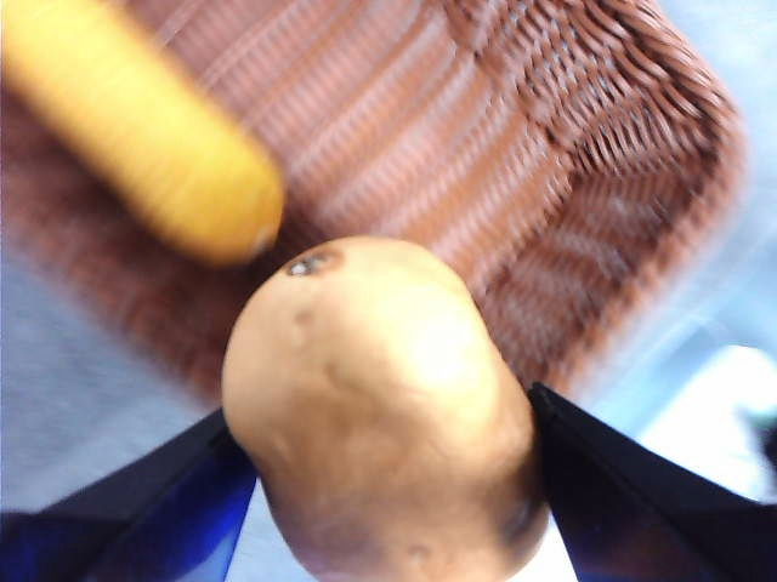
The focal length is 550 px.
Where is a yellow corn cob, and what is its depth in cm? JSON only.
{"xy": [203, 184], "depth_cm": 21.0}
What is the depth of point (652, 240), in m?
0.256
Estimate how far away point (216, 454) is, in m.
0.114
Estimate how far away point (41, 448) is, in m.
0.279
